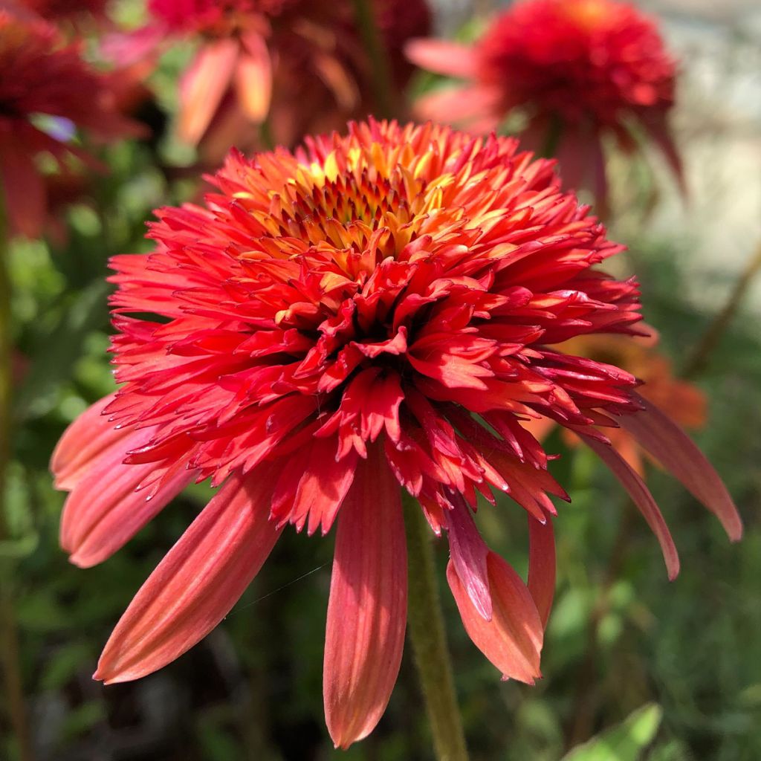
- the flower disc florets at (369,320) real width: 0.06 meters
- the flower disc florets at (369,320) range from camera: 0.14 meters
